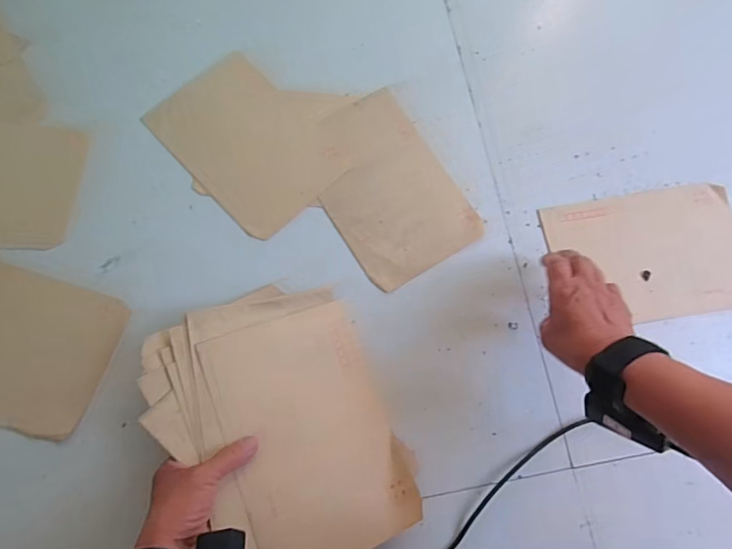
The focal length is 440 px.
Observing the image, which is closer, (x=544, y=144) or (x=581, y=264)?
(x=581, y=264)

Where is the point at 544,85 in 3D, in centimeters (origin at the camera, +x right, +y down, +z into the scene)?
(24.0, -25.5, 59.1)

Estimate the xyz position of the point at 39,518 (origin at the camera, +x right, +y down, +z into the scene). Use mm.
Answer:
(-333, 250, 447)

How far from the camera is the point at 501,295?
1.696 ft

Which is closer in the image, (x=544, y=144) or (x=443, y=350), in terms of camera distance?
(x=443, y=350)

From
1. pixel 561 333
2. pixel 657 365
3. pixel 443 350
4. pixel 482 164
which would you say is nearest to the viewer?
pixel 657 365

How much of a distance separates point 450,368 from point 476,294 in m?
0.092

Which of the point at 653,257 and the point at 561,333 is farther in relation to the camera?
the point at 653,257

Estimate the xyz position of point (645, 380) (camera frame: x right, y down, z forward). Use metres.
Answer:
(0.206, 0.078, 0.325)

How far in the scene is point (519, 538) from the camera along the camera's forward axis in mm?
450

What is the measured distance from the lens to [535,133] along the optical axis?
572 mm

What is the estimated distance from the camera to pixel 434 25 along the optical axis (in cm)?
62.0

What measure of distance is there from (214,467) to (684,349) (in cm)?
52.1

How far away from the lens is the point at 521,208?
1.791 ft

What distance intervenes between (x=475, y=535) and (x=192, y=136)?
56.7 centimetres

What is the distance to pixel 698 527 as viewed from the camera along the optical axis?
1.429ft

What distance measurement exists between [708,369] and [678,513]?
0.163m

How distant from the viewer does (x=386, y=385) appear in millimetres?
483

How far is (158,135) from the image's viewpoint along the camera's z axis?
56.9cm

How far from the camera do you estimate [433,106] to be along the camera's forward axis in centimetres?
58.3

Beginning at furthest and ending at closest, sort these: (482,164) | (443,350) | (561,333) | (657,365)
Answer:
(482,164) → (443,350) → (561,333) → (657,365)

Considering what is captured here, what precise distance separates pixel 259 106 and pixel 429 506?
518 millimetres

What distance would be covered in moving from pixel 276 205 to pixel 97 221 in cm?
22.0
